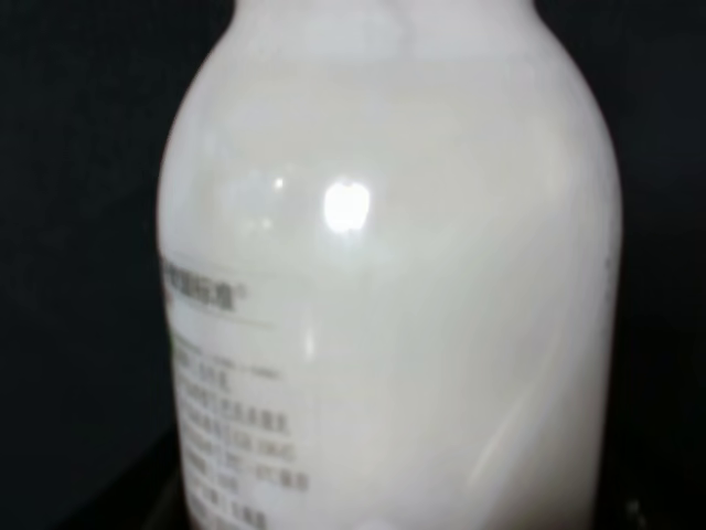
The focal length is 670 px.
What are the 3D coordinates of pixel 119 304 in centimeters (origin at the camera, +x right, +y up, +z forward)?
(-7.3, -1.3, 21.1)

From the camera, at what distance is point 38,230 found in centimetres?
20.8

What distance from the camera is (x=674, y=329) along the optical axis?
0.216 m

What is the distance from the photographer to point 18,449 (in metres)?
0.214

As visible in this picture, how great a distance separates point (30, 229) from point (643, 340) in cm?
19.5

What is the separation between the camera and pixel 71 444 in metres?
0.214

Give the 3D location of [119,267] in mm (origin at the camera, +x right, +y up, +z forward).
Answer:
(-73, -2, 210)

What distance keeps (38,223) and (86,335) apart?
1.47 inches

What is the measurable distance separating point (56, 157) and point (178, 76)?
0.045 m

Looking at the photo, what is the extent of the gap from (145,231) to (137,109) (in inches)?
1.46

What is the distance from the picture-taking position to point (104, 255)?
21.0cm

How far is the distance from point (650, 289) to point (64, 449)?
0.631 ft

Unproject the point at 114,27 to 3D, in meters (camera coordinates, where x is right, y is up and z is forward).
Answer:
(-0.072, 0.071, 0.204)

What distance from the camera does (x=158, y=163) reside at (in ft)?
0.681

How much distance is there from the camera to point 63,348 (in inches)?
8.32

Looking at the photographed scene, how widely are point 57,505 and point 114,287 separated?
0.238 feet

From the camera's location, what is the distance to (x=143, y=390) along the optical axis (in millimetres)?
213

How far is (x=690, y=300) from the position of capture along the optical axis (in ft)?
0.707
